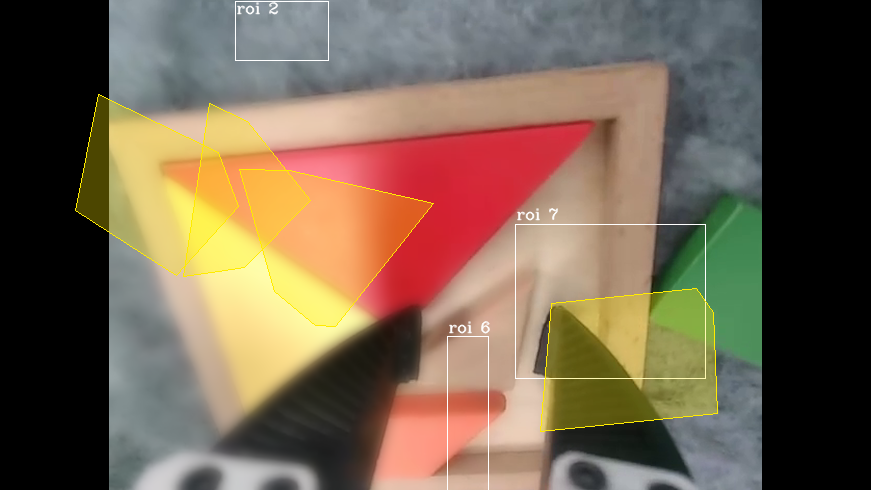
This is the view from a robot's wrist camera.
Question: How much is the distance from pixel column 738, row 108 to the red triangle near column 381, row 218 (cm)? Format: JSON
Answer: {"value_cm": 8.1}

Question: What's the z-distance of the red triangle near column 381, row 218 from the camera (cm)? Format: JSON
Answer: {"value_cm": 11.0}

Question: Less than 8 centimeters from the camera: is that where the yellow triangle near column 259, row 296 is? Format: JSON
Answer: {"value": false}

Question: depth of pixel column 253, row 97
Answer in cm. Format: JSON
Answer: {"value_cm": 10.6}

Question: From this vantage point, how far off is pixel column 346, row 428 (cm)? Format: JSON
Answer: {"value_cm": 8.5}

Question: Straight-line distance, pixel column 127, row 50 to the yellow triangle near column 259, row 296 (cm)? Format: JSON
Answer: {"value_cm": 6.3}

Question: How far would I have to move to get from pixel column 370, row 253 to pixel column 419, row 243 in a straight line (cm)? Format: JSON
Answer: {"value_cm": 1.2}

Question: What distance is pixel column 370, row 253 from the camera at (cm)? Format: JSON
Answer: {"value_cm": 11.4}

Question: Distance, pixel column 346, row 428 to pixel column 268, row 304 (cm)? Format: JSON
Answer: {"value_cm": 4.8}

